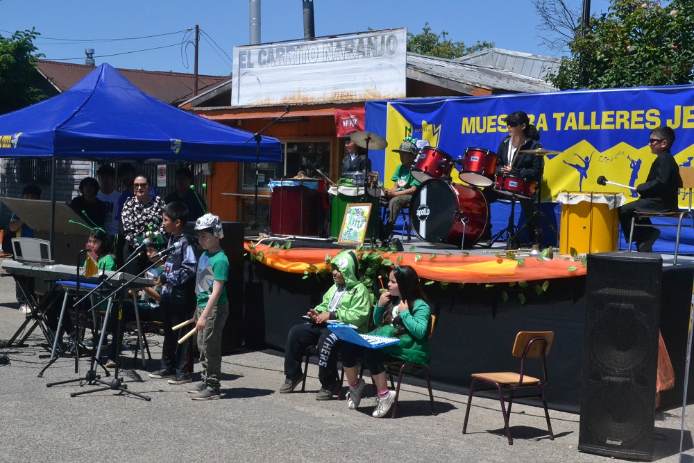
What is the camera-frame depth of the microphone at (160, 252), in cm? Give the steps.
Opposite edges: (149, 258), (181, 244)
True size across the view ≈ 30.1 cm
Size in the image = √((181 − 149)² + (258 − 244)²) = 35 px
Focal length ≈ 820 px
Depth = focal length × true size ÷ size in the image = 820 × 30.1 ÷ 35 = 705.2 cm
